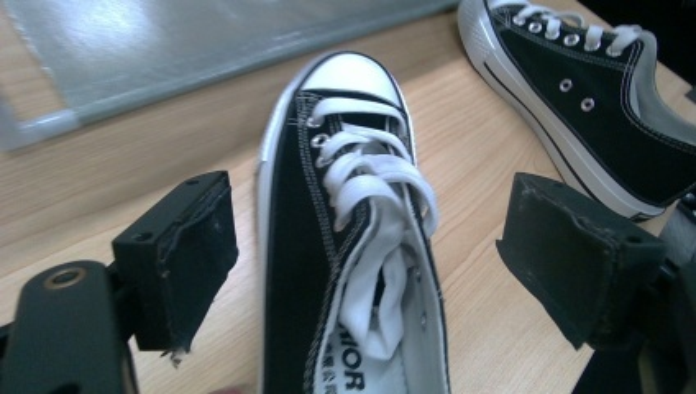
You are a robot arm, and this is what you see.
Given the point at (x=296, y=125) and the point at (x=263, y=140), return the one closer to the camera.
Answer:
The point at (x=296, y=125) is closer to the camera.
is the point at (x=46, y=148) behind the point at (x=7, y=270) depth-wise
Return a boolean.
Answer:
true
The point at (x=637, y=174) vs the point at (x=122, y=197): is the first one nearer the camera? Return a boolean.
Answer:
false
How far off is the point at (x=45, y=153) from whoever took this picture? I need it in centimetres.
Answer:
About 18.7 cm.
